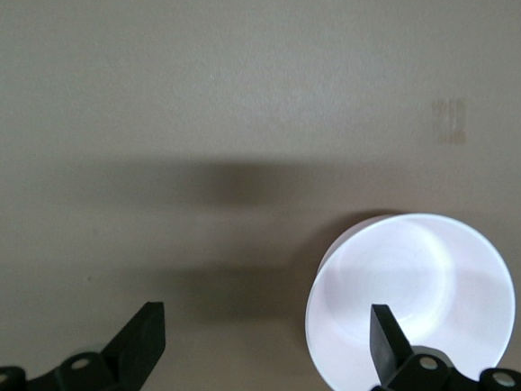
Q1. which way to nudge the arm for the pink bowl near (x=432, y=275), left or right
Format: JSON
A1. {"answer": "right"}

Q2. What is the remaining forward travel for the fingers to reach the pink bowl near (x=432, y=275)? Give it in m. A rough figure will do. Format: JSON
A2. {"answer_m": 0.07}

